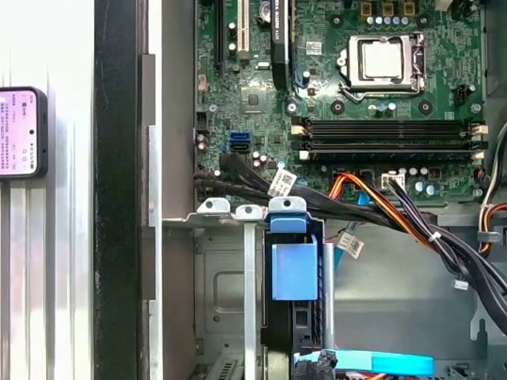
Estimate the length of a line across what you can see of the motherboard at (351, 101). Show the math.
True size ≈ 24.6 cm
Opposite edges: (197, 101), (482, 101)
Apparent size = 482 − 197 = 285 px
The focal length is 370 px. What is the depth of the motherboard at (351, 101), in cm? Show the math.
Distance = focal length × true size ÷ apparent size = 370 × 24.6 ÷ 285 = 31.9 cm
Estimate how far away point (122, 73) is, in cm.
15.7
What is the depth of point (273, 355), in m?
0.178
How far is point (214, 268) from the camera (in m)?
0.328
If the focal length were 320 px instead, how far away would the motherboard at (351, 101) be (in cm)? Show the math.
Distance = focal length × true size ÷ apparent size = 320 × 24.6 ÷ 285 = 27.6 cm
